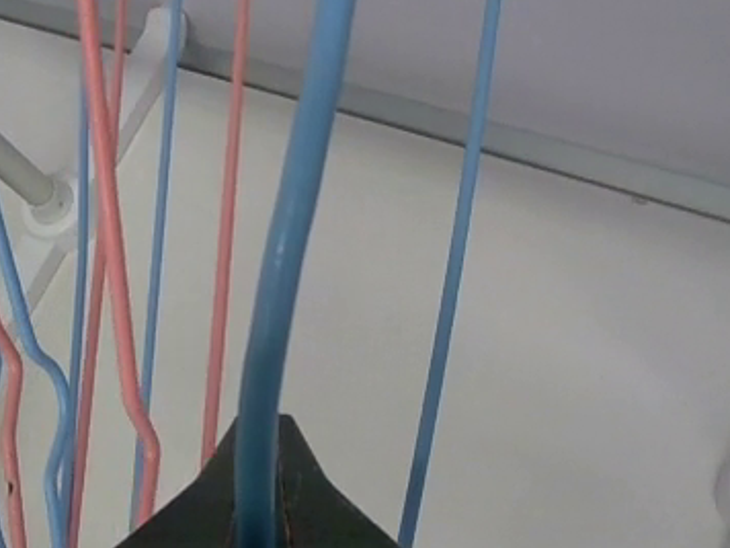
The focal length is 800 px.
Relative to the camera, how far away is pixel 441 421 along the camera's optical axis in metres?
0.509

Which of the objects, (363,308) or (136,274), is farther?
(136,274)

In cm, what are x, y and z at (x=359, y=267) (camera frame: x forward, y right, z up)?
(56.0, -0.5, 0.4)

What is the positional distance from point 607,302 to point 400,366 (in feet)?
0.442

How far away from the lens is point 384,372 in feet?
1.732

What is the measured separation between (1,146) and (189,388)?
0.205 metres

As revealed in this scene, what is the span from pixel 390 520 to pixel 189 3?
40.5 cm

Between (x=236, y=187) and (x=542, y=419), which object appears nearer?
(x=542, y=419)

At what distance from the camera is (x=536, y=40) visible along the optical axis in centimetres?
49.6

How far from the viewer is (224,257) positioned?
1.869 ft

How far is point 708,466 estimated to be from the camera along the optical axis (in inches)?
18.66

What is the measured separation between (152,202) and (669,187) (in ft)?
1.195

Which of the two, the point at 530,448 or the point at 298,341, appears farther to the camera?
the point at 298,341

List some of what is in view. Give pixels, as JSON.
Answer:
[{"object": "blue wire", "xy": [298, 183]}]

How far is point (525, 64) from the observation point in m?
0.519

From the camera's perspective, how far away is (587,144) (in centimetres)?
56.5

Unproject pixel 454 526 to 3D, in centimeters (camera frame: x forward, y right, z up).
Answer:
(48.3, 5.4, -15.3)

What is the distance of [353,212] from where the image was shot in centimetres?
57.7
